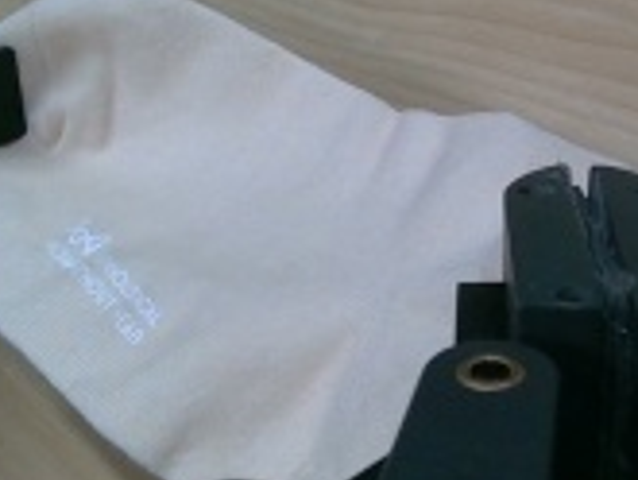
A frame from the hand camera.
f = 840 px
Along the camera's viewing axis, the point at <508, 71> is 23 centimeters out.
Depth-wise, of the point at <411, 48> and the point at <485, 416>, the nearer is the point at <485, 416>.
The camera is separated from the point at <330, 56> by 28 centimeters.
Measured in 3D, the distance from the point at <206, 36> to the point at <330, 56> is 8 centimeters.
